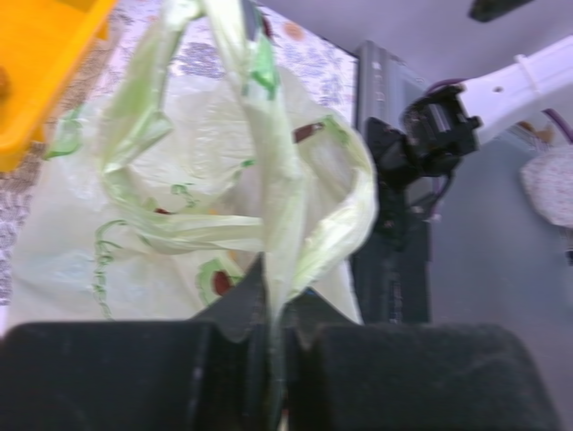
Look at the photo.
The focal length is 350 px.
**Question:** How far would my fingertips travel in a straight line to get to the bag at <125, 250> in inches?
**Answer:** Estimated at 5.8 in.

